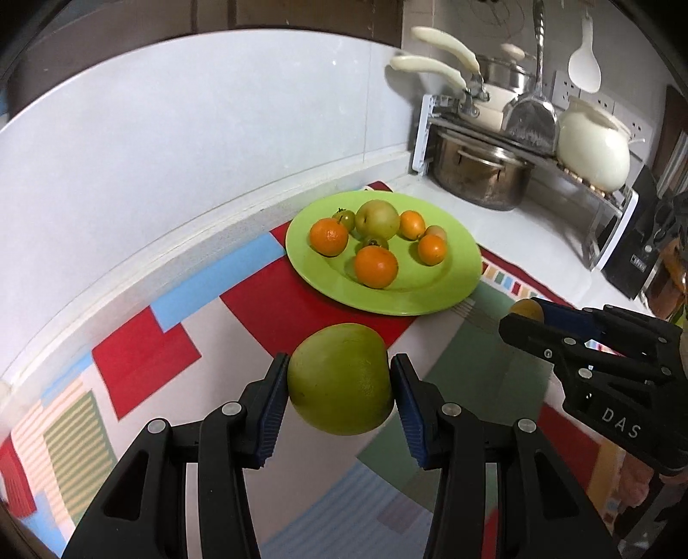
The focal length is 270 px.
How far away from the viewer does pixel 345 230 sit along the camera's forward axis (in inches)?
10.49

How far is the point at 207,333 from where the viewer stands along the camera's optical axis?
0.213m

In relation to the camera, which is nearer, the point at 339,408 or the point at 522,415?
the point at 339,408

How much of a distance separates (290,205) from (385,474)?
29.3cm

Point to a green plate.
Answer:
(447, 293)

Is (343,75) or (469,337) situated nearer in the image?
(469,337)

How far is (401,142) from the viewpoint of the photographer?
1.406 feet

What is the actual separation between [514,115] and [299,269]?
1.312 feet

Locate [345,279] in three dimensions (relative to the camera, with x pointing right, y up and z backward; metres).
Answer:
(0.004, 0.012, -0.247)

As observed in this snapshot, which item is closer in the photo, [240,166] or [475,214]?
[240,166]

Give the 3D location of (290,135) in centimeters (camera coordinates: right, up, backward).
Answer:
(-5.9, 18.0, -26.2)

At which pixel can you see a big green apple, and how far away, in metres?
[342,376], 0.092 metres

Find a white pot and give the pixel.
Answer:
[591,153]

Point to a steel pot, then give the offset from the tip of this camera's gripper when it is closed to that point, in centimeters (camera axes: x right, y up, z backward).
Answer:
(477, 174), offset (22.5, 22.7, -23.1)

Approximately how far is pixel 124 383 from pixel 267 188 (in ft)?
0.843

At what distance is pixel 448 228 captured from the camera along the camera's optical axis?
31.2 centimetres

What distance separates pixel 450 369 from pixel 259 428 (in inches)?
6.82

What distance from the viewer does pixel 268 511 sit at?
0.397ft

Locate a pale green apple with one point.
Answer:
(377,219)

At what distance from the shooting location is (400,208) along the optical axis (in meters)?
0.340

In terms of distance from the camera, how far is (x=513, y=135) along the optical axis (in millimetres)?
298

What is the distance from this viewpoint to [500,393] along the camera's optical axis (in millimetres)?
180
